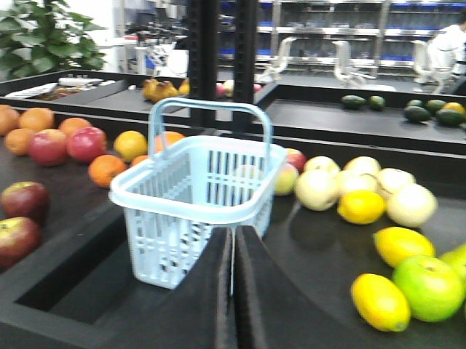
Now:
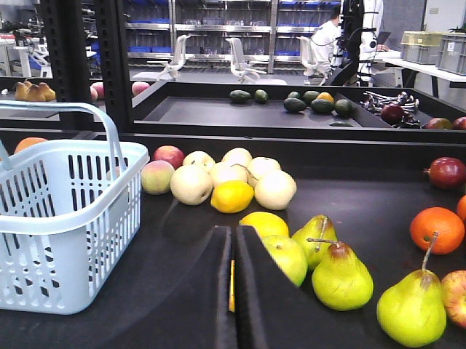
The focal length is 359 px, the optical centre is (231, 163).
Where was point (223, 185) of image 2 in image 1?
[353, 194]
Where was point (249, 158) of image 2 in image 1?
[378, 169]
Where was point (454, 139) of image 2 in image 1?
out of view
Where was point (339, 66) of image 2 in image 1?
[464, 74]
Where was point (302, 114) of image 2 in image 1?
[425, 125]
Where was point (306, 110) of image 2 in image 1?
[429, 121]
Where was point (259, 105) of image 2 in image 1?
[374, 112]
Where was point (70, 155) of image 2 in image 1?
[211, 151]
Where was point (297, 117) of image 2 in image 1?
[420, 127]
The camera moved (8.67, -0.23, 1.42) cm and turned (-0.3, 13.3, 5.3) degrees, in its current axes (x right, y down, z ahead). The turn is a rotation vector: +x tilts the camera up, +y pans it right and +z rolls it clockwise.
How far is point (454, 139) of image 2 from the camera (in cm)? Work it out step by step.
In image 1: out of view, so can't triangulate
Estimated depth ≈ 99.7 cm
